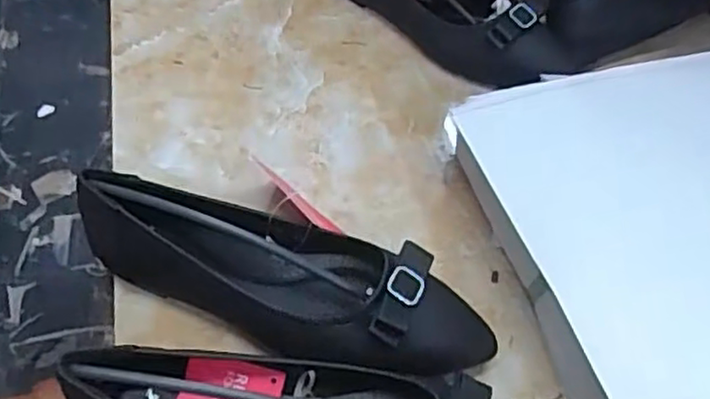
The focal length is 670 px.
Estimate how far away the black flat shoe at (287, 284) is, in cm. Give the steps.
Edges: (86, 236), (493, 334)
Actual size across the view ≈ 25.6 cm
Apparent size = √((493 - 86)² + (334 - 236)²) = 419 px
Depth = focal length × actual size / apparent size = 670 × 25.6 / 419 = 40.9 cm
